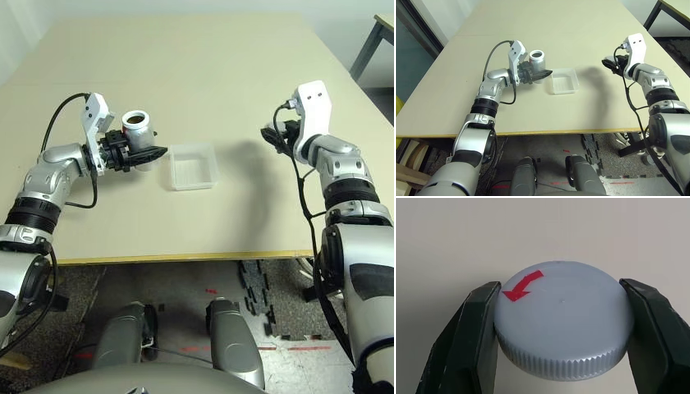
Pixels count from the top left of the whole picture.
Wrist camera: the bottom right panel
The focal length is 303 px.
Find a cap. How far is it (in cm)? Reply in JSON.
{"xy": [563, 318], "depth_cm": 10.2}
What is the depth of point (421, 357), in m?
0.18
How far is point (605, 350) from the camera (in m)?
0.09
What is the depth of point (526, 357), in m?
0.09
